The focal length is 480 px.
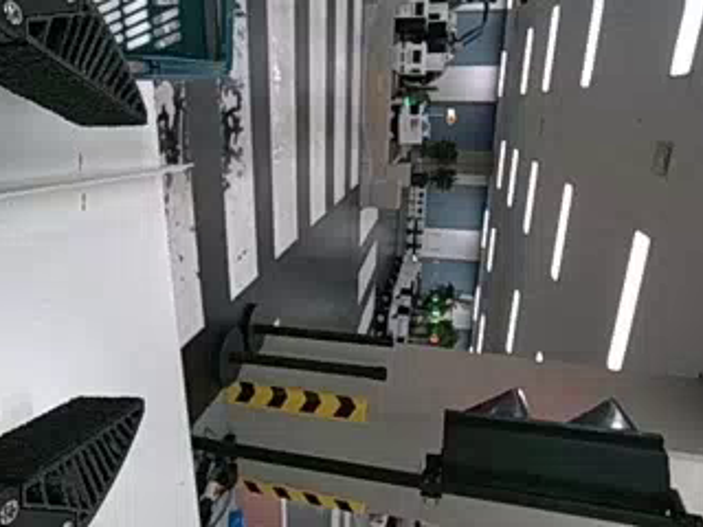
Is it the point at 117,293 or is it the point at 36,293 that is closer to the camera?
the point at 36,293

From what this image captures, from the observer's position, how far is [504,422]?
1.71 meters

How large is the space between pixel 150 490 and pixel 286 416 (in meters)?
2.10

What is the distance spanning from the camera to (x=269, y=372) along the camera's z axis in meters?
2.78

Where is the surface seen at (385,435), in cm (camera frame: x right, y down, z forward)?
(17.5, 91.8, 255.0)

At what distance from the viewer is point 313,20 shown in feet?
12.25

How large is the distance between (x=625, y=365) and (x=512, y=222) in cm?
631.6

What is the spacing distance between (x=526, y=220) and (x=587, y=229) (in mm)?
3435

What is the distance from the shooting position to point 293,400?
2.60m

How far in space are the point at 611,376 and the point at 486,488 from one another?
5.574 ft

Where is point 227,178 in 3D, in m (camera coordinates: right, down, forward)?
(-0.656, -0.445, 2.466)

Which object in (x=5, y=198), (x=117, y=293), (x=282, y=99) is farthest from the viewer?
(x=282, y=99)

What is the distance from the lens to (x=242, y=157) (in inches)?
103.61

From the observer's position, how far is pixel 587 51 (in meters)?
5.74

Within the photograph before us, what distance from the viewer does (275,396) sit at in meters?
2.63

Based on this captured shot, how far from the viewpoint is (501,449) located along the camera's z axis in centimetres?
169.2

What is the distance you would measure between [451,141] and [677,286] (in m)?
11.45

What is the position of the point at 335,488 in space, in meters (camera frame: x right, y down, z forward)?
(-0.099, 1.278, 2.696)

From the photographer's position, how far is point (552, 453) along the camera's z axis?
5.460ft

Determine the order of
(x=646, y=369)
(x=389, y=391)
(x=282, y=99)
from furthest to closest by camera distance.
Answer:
(x=646, y=369) → (x=282, y=99) → (x=389, y=391)

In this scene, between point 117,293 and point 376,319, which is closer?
point 117,293

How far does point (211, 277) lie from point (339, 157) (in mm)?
3054

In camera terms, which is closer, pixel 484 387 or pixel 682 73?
pixel 484 387
